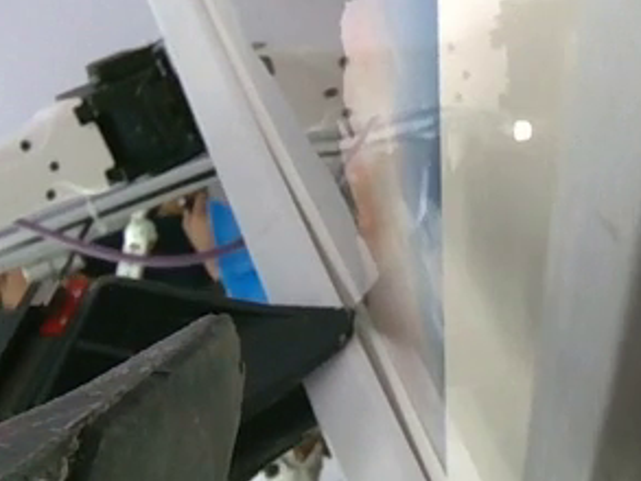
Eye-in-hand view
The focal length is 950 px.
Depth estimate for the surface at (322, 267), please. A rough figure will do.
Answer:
That's 28 cm.
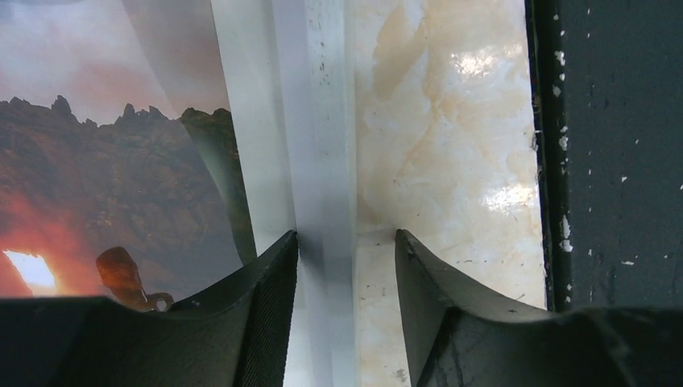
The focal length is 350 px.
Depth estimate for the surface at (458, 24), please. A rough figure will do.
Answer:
That's 11 cm.
